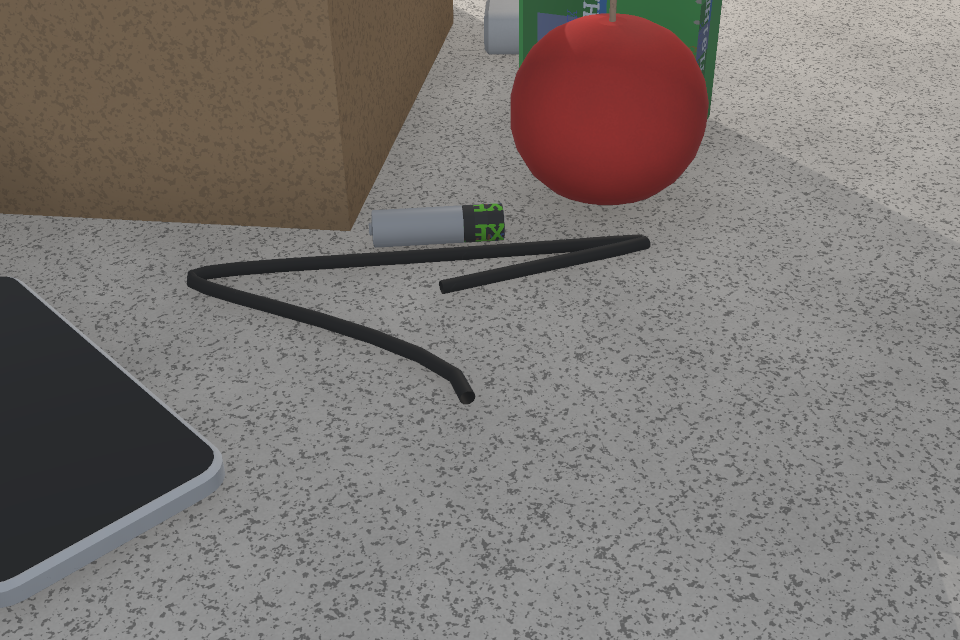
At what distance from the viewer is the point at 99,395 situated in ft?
1.020

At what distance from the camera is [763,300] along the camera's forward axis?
0.363 m

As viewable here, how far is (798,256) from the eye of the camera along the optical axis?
0.387m

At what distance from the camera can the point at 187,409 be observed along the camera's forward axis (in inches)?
12.51

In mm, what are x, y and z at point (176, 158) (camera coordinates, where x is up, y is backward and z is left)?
(63, -403, 117)

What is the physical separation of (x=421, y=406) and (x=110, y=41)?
7.25 inches

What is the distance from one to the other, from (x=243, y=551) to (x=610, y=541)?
95mm

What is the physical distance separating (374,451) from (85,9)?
7.89 inches

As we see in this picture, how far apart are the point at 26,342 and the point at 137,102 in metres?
0.107

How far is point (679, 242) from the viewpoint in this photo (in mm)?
398

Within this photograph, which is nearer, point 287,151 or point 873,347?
point 873,347

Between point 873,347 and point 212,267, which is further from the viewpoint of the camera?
point 212,267

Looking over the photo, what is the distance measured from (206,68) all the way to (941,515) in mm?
284

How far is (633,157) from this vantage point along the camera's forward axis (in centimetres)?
38.4

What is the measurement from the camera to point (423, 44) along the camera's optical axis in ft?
1.756

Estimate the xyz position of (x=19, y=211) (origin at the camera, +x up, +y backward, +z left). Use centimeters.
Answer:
(4.4, -42.6, 18.9)

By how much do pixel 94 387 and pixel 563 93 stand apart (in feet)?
0.629

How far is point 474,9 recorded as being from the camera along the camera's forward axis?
0.645 meters

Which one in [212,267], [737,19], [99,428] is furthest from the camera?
[737,19]

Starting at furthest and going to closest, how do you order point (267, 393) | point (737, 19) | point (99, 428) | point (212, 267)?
point (737, 19), point (212, 267), point (267, 393), point (99, 428)

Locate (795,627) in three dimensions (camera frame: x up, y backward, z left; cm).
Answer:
(-7.2, -24.5, -7.4)

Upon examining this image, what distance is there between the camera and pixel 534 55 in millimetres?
398
